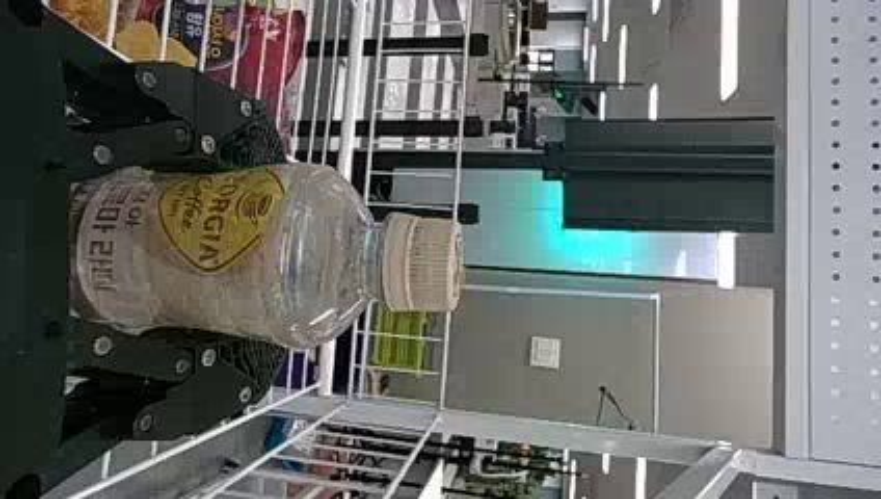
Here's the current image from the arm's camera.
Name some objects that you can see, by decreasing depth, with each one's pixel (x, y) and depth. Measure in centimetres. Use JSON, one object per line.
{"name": "white light switch", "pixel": [545, 352], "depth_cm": 188.9}
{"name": "white perforated metal panel", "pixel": [844, 40], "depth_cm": 33.0}

